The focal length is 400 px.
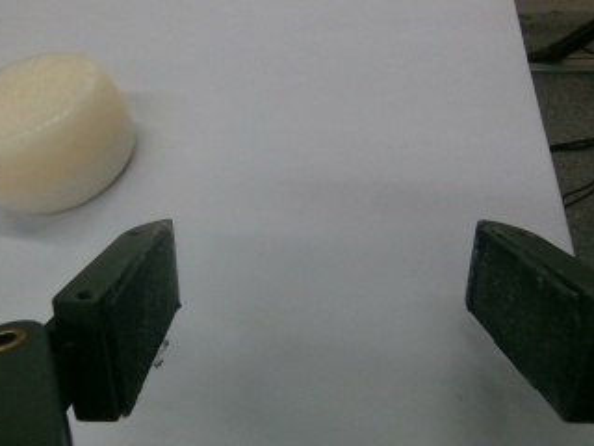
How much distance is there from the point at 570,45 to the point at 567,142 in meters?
0.270

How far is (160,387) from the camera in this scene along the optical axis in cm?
11.2

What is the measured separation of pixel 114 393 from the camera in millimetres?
66

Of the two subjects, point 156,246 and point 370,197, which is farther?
point 370,197

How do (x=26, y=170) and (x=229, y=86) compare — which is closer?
(x=26, y=170)

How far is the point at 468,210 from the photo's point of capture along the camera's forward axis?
0.440 ft

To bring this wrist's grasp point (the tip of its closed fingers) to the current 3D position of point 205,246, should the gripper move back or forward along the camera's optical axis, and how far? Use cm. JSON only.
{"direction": "forward", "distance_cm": 2.5}

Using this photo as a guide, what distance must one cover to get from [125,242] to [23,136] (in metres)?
0.082

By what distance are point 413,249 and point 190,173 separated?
0.294ft

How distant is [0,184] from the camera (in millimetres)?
137

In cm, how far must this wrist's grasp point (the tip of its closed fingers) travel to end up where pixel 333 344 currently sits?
2.8

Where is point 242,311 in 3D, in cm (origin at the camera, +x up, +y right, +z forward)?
(-2.7, -1.7, 12.3)

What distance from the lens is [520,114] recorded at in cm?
15.7

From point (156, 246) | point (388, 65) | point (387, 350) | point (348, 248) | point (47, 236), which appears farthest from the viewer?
point (388, 65)

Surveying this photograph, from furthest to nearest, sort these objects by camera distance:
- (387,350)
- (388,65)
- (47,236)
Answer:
(388,65) → (47,236) → (387,350)

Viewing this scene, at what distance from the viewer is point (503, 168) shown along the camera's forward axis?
14.2cm

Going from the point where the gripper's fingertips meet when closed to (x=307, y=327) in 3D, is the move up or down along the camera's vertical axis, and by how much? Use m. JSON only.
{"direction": "down", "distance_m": 0.024}

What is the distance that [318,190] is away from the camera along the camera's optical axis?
0.146 meters

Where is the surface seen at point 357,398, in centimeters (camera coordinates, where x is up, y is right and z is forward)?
(-4.5, 1.6, 10.4)

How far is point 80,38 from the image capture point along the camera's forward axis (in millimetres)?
248

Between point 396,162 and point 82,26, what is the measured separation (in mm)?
231

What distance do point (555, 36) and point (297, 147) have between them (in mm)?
1268

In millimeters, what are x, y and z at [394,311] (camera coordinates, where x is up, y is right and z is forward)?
(-26, 28, 117)

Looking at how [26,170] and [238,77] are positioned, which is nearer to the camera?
[26,170]

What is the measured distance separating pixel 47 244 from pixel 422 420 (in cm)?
14.0

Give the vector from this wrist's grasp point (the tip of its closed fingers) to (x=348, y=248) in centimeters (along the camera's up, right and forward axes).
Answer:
(-0.2, 0.9, 1.8)

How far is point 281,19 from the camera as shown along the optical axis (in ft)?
0.723
